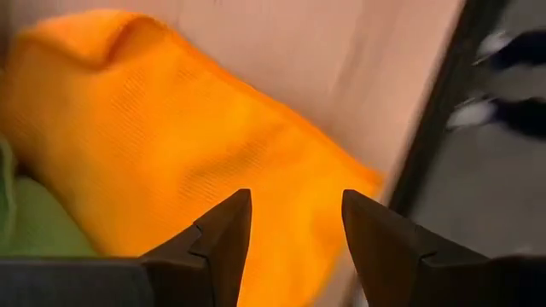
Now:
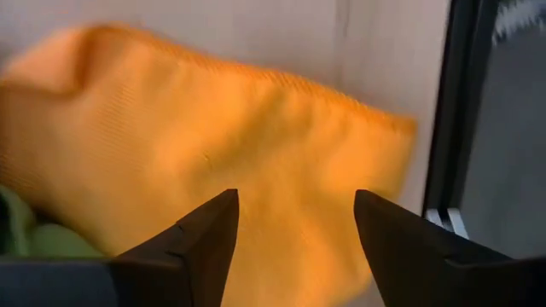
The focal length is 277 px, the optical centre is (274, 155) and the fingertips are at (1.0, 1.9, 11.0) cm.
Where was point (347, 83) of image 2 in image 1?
[336, 132]
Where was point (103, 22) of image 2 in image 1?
[145, 13]
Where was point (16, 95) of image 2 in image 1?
[38, 49]
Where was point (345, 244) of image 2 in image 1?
[299, 269]
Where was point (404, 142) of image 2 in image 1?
[368, 191]
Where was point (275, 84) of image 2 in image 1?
[279, 115]
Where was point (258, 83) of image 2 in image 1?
[267, 111]
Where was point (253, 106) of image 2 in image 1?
[255, 127]
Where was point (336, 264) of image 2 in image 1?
[284, 286]
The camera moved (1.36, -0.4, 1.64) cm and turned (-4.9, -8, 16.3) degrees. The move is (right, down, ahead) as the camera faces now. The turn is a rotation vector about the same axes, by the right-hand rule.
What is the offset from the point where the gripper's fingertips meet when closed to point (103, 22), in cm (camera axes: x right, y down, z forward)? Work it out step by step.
In image 1: (145, 13)
Lens distortion: small
Corrected for the turn = (145, 13) rotated by (4.9, 8, -16.3) degrees = (148, 29)
Shift in x = 148 - 103 = 45 px
Pixels from centre = 148 - 274 = -126 px
Depth = (focal length · move right - pixels from centre · move ahead) / shift = (277 · 1.36 - (-126) · 1.64) / 45 = (376.72 - (-206.64)) / 45 = 583.36 / 45 = 13.0 cm
Right of the camera ≈ -8.2 cm
Down from the camera ≈ -6.4 cm
From the fingertips = (right, down, depth) - fingertips = (-8.2, -6.4, 13.0) - (1.0, 1.9, 11.0) = (-9.2, -8.3, 2.0) cm
Between the fingers? no
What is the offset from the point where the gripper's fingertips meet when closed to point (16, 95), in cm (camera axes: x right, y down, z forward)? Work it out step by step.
In image 1: (38, 49)
Lens distortion: small
Corrected for the turn = (38, 49) rotated by (4.9, 8, -16.3) degrees = (72, 95)
Shift in x = 72 - 16 = 56 px
Pixels from centre = 72 - 274 = -202 px
Depth = (focal length · move right - pixels from centre · move ahead) / shift = (277 · 1.36 - (-202) · 1.64) / 56 = (376.72 - (-331.28)) / 56 = 708 / 56 = 12.6 cm
Right of the camera ≈ -11.9 cm
Down from the camera ≈ -2.8 cm
From the fingertips = (right, down, depth) - fingertips = (-11.9, -2.8, 12.6) - (1.0, 1.9, 11.0) = (-12.9, -4.7, 1.6) cm
Between the fingers? no
